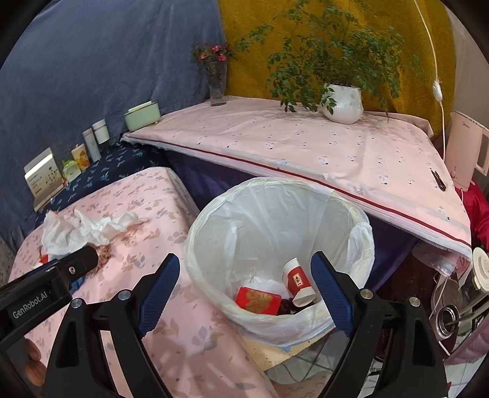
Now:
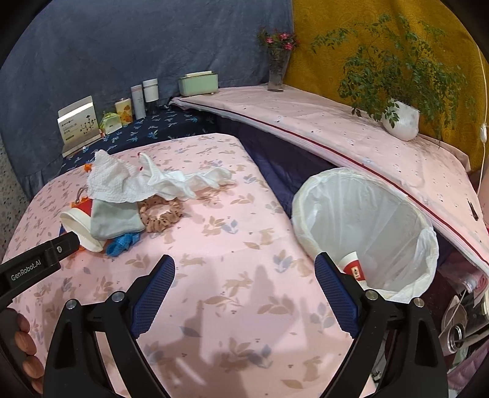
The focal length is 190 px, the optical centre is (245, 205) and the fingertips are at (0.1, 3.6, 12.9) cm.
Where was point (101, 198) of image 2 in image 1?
[52, 253]
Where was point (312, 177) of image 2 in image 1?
[215, 199]
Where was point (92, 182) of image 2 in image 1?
[44, 241]
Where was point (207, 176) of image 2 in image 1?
[119, 222]
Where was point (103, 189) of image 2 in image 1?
[52, 245]
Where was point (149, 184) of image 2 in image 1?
[84, 235]
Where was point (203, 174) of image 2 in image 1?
[116, 221]
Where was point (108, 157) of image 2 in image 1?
[53, 217]
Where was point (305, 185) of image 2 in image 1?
[204, 209]
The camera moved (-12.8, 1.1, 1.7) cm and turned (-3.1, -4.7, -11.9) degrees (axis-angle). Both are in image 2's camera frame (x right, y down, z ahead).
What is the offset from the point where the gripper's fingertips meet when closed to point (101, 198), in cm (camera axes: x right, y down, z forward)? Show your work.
Match in image 1: (52, 253)
Lens distortion: too large to triangulate
Depth ≈ 18.8 cm
Right of the camera ≈ -18.1 cm
Down from the camera ≈ -0.9 cm
Offset = (right, down, depth) − fingertips = (-18.1, -0.9, 18.8) − (0.1, 3.6, 12.9) = (-18.2, -4.5, 5.9) cm
Between the fingers? no
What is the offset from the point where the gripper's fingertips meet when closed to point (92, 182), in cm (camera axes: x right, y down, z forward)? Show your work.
Match in image 1: (44, 241)
Lens distortion: too large to triangulate
Depth ≈ 18.5 cm
Right of the camera ≈ -19.8 cm
Down from the camera ≈ -3.0 cm
Offset = (right, down, depth) − fingertips = (-19.8, -3.0, 18.5) − (0.1, 3.6, 12.9) = (-19.9, -6.6, 5.6) cm
Between the fingers? no
